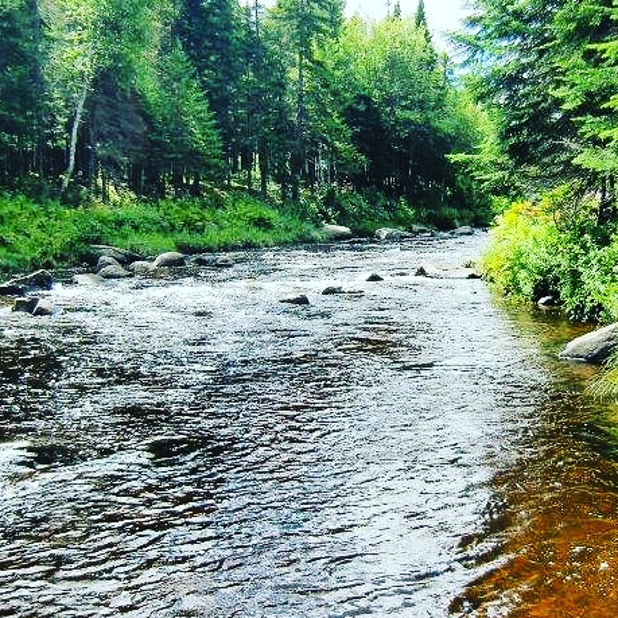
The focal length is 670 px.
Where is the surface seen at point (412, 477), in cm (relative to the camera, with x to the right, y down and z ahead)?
(114, 182, 731)

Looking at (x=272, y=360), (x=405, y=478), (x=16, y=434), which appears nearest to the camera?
(x=405, y=478)

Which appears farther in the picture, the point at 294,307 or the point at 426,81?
the point at 426,81

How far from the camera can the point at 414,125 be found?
5888 cm

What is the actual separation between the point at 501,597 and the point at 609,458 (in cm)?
315

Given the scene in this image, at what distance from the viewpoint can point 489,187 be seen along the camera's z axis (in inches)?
860

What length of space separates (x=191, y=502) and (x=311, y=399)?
3.66m

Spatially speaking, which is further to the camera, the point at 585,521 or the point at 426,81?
the point at 426,81

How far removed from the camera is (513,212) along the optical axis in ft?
79.8

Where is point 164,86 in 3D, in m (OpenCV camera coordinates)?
(-10.24, -15.96, 47.77)

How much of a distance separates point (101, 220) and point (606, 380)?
32266mm

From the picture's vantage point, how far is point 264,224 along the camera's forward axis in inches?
1858

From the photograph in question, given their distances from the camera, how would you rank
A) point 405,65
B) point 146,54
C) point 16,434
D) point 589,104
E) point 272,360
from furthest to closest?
point 405,65
point 146,54
point 589,104
point 272,360
point 16,434

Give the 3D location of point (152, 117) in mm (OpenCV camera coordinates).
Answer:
(-10798, -13382, 46681)

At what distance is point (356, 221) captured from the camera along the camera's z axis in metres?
55.0

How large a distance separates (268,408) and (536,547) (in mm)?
4843

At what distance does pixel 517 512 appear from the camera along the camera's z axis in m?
6.39

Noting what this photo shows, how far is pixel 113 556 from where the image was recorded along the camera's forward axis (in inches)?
232

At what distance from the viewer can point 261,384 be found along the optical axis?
1109cm

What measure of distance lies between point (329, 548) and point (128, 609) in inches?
67.5

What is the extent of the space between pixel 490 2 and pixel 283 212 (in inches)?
1284

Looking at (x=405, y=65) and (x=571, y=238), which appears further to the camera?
(x=405, y=65)

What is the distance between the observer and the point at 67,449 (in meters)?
8.47
